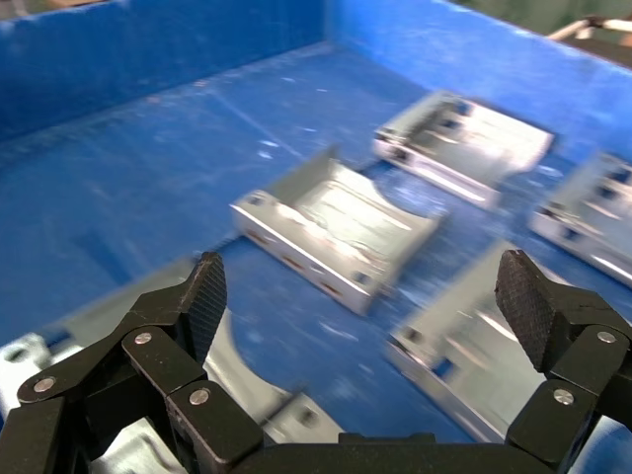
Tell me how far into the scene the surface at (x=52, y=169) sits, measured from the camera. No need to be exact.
36 cm or so.
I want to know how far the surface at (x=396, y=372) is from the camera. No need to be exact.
Roughly 23 cm.
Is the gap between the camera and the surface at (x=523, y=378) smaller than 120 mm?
Nope
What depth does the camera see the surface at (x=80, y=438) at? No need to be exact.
Maybe 9 cm.
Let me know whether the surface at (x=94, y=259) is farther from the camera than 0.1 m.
Yep
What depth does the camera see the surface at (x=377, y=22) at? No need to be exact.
Around 50 cm.
